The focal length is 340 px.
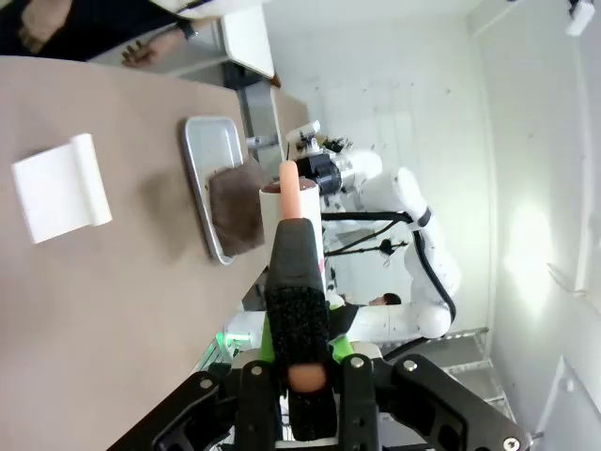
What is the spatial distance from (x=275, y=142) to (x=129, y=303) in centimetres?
185.6

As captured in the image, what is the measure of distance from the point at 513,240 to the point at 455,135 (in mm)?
1417

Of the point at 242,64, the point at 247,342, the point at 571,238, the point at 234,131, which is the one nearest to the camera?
the point at 234,131

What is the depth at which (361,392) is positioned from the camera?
92 millimetres

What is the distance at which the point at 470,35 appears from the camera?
327.7 cm

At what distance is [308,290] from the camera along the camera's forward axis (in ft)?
0.341

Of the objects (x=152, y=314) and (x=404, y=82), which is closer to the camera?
(x=152, y=314)

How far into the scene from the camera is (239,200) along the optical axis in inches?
22.02

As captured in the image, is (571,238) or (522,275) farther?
(522,275)

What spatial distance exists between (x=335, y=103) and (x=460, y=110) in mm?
1526

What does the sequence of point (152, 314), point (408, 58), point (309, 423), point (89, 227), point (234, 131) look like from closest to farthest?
point (309, 423) → point (89, 227) → point (152, 314) → point (234, 131) → point (408, 58)

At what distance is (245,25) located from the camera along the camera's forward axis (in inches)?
47.50

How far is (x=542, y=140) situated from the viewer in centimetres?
226.1

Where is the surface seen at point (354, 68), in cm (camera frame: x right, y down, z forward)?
(56.9, -210.0, 368.6)

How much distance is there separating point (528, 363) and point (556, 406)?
69.6 centimetres

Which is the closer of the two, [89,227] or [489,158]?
[89,227]

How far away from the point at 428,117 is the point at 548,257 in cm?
217.3

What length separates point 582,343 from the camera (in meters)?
1.795

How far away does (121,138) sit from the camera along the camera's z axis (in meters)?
0.506

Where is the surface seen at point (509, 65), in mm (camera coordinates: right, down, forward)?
(1923, -1690, 2518)

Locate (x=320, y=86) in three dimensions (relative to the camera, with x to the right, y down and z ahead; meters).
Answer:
(0.164, -1.888, 3.810)

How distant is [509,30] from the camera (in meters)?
2.278

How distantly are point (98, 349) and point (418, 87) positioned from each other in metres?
4.122
